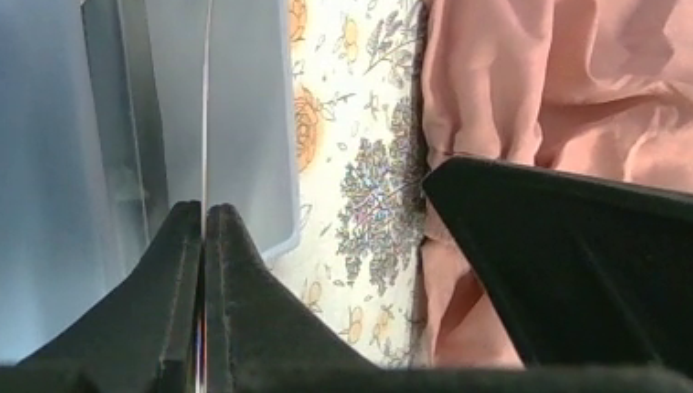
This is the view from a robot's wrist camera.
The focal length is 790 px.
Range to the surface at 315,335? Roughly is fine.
9 centimetres
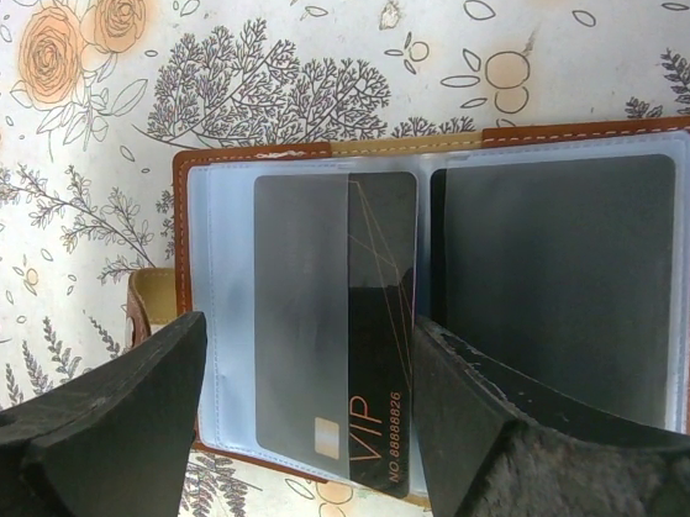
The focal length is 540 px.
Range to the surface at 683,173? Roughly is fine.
11 centimetres
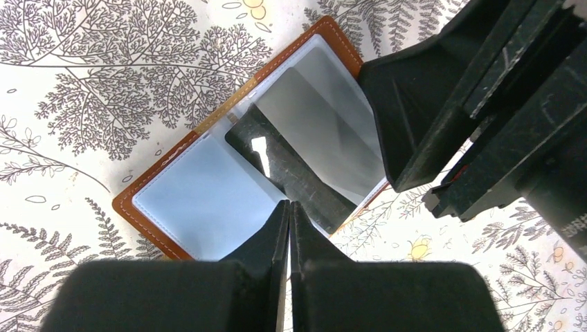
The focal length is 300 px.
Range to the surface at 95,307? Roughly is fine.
3 centimetres
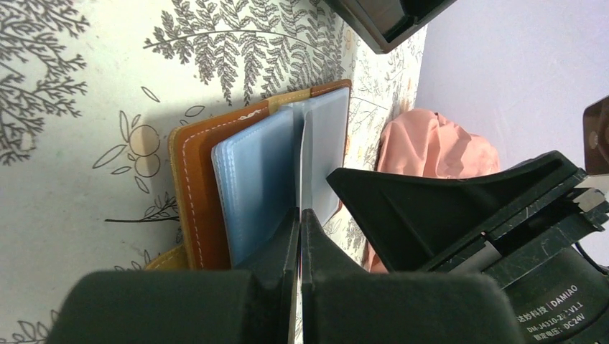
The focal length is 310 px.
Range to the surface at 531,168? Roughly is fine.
15 centimetres
